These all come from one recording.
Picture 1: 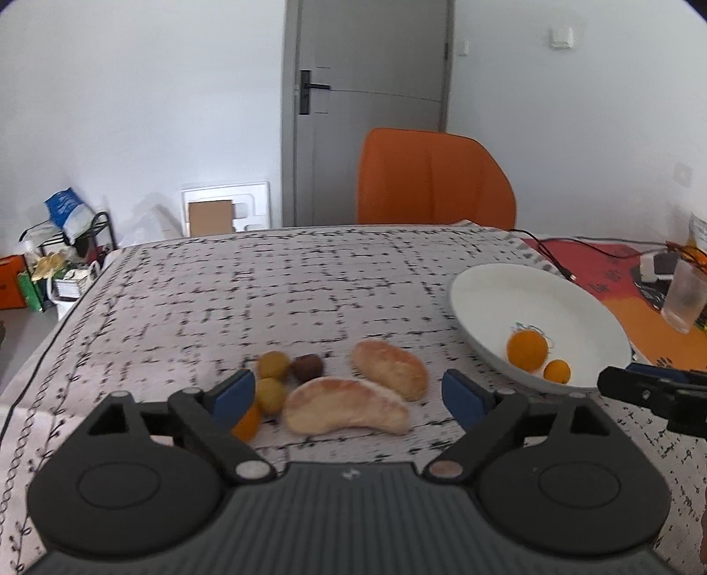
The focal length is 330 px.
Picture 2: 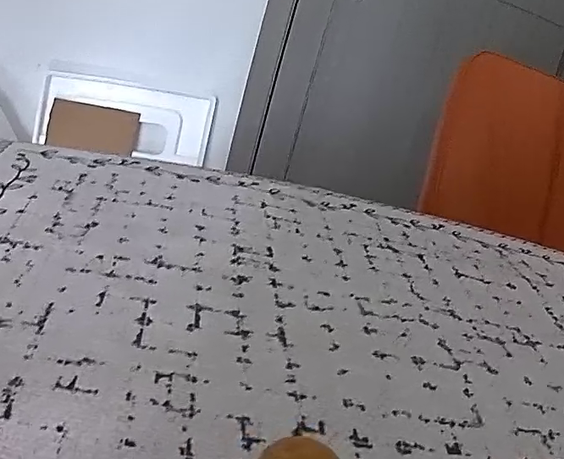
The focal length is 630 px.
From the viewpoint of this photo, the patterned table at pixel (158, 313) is twenty-nine centimetres away.
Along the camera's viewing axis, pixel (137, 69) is one hundred sixty-two centimetres out.
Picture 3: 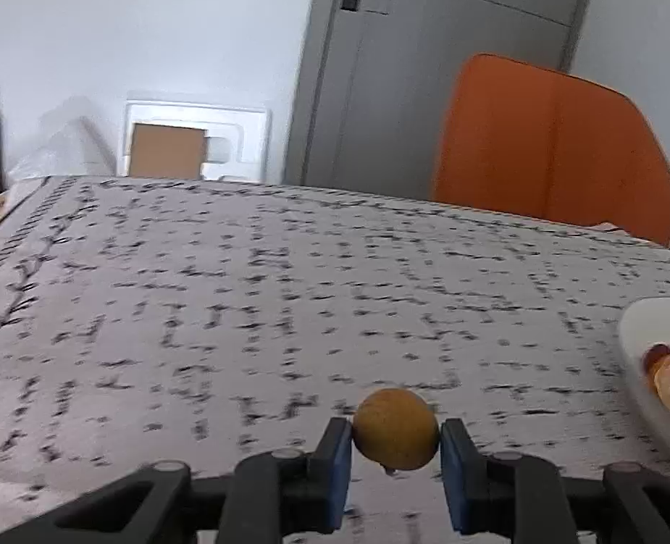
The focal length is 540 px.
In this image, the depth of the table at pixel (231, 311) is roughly thirty-one centimetres.
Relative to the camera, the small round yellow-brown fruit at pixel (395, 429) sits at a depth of fourteen centimetres.
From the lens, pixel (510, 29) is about one hundred fifty-six centimetres away.
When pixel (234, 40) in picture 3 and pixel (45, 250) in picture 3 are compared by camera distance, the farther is pixel (234, 40) in picture 3.
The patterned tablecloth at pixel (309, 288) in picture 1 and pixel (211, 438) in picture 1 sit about twenty-nine centimetres from each other.
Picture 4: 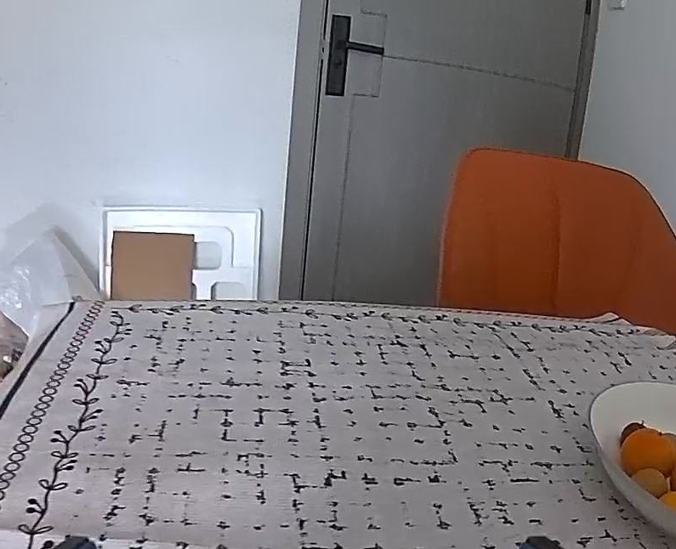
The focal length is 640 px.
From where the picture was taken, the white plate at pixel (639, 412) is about forty-six centimetres away.
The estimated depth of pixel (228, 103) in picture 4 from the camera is one hundred seventy-three centimetres.
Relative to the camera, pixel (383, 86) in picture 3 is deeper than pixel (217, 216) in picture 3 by one hundred twenty centimetres.
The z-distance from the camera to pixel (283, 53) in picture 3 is one hundred fifty-six centimetres.
